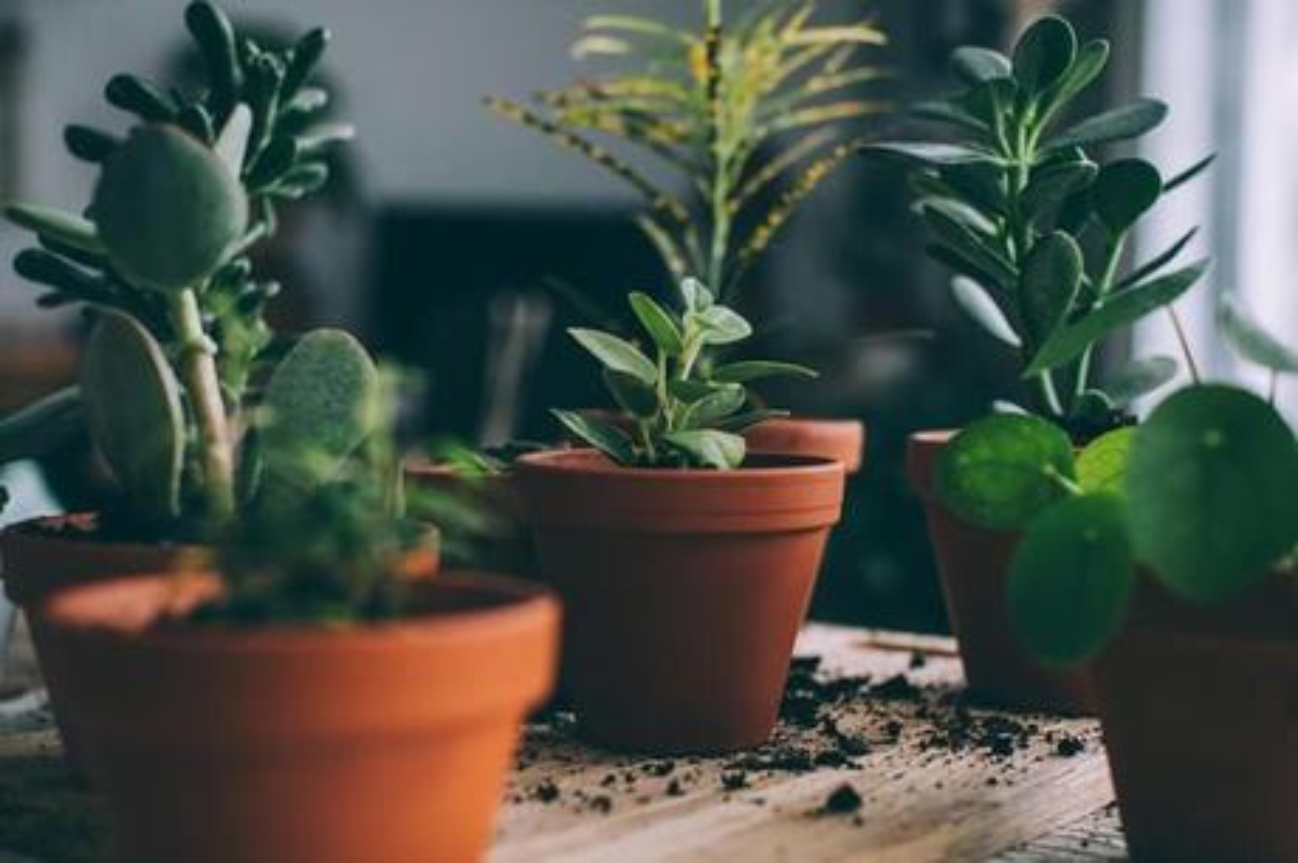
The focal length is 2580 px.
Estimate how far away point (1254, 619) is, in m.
0.731
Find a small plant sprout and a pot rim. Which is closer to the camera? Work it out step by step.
Small plant sprout: pixel (1048, 215), depth ≈ 95.1 cm
Pot rim: pixel (308, 641), depth ≈ 65.6 cm
Depths: 65.6 < 95.1
Closer to the camera: pot rim
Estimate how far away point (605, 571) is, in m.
0.857
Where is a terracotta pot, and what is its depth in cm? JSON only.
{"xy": [678, 590], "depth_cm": 85.5}
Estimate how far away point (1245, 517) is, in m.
0.709
